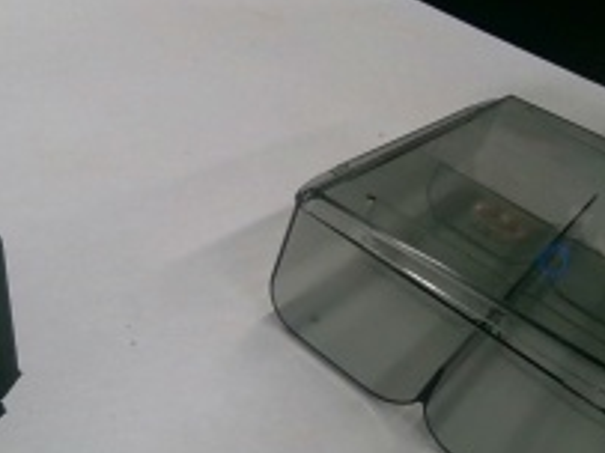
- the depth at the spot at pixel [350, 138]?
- Around 0.356 meters.
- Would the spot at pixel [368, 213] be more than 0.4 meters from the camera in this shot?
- No.
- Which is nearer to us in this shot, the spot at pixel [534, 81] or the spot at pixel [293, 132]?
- The spot at pixel [293, 132].
